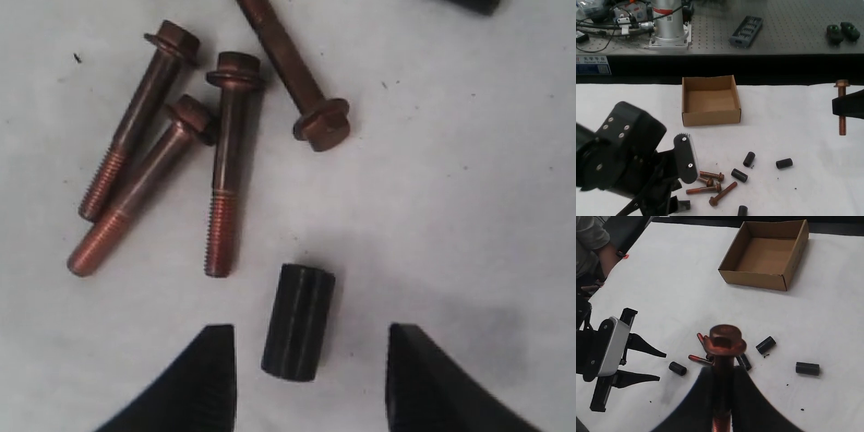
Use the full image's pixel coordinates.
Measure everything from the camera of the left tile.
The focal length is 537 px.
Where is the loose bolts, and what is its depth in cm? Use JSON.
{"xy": [226, 167], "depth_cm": 16.8}
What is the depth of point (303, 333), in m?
0.16
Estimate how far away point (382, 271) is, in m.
0.17
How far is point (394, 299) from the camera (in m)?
0.17
